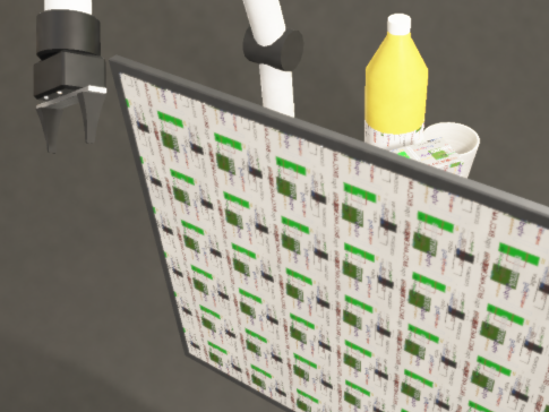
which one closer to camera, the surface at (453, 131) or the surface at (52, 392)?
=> The surface at (52, 392) is nearer.
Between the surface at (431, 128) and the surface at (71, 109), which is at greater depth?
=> It's the surface at (71, 109).
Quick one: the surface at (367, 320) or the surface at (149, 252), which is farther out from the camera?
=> The surface at (149, 252) is further.
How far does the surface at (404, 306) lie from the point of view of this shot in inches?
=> It's 18.8 inches away.
